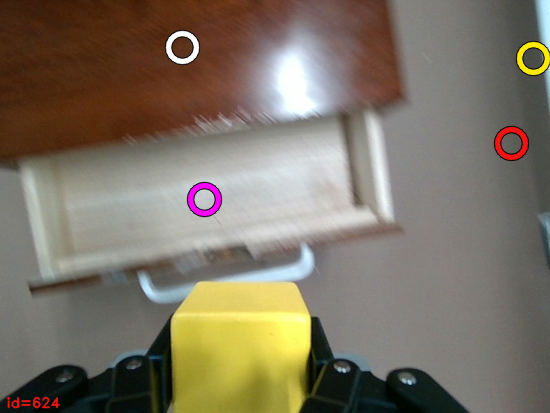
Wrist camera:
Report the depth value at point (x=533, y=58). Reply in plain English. Somewhere near 0.548 metres.
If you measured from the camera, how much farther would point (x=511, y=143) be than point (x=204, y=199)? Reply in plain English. The gap is 0.179 metres.
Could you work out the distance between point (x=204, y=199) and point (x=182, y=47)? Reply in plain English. Just about 0.149 metres.
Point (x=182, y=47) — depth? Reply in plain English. 0.279 metres.
